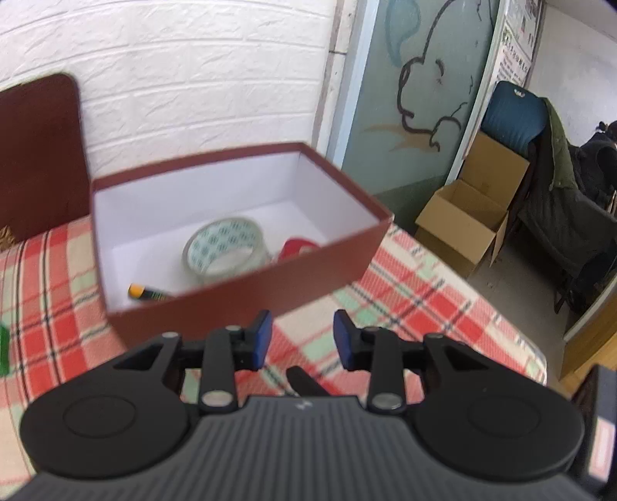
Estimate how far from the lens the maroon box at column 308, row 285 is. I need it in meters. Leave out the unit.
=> 0.287
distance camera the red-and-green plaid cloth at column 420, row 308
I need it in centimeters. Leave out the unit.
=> 33.7
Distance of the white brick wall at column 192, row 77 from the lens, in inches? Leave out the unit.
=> 15.4
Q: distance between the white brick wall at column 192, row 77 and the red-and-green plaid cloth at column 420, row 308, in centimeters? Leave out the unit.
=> 49.1
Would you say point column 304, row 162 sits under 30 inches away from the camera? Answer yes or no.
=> yes
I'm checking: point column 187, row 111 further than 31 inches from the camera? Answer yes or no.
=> no
